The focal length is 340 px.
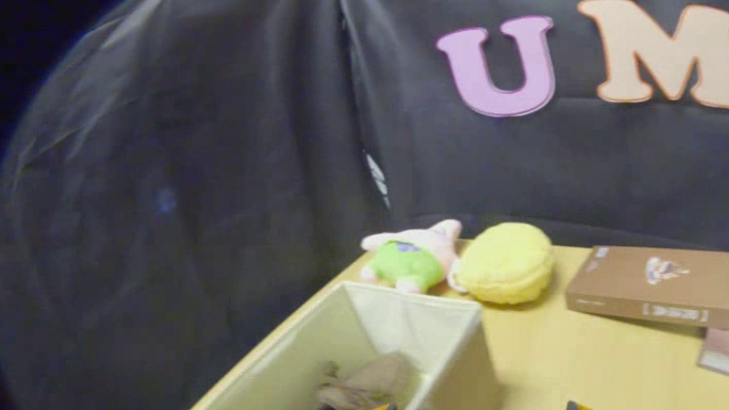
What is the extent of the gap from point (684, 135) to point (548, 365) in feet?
2.039

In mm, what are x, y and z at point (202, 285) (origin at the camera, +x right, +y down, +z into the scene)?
(-374, 168, 676)

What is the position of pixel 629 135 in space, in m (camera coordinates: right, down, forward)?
(0.544, -0.217, 0.566)

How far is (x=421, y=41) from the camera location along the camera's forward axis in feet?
2.838

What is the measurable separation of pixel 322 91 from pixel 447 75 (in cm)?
34.7

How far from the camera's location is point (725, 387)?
15.7 cm

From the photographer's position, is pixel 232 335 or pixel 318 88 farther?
pixel 318 88

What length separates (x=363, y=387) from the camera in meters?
0.343

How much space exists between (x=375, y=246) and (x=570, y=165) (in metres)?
0.503

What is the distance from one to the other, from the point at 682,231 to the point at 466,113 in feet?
2.103

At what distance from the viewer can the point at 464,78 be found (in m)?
0.821

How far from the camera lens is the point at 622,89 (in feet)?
1.780

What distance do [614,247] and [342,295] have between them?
1.550ft

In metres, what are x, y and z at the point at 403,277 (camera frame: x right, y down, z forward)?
(0.065, 0.143, 0.568)

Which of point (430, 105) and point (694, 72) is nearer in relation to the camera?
point (694, 72)

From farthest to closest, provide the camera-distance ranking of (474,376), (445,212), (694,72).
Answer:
(445,212)
(694,72)
(474,376)

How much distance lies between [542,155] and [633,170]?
0.746 feet

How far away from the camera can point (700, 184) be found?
461 mm

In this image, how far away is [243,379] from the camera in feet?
0.991

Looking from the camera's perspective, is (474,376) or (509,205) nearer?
(474,376)

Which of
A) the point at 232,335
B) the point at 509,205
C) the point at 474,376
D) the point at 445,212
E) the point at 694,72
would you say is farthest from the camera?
the point at 445,212

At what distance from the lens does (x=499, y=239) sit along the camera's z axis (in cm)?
51.5

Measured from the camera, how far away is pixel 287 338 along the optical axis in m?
0.352
